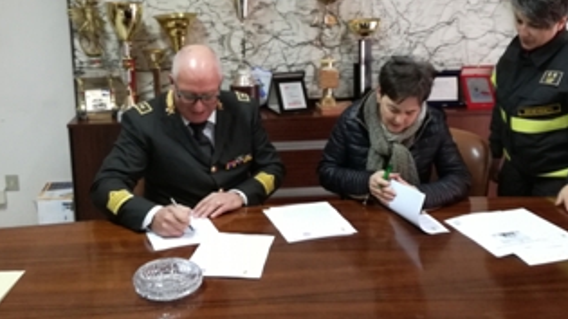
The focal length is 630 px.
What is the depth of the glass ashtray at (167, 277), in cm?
156.5
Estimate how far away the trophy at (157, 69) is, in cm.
306.4
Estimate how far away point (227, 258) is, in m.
1.763
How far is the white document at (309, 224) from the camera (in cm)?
202.4
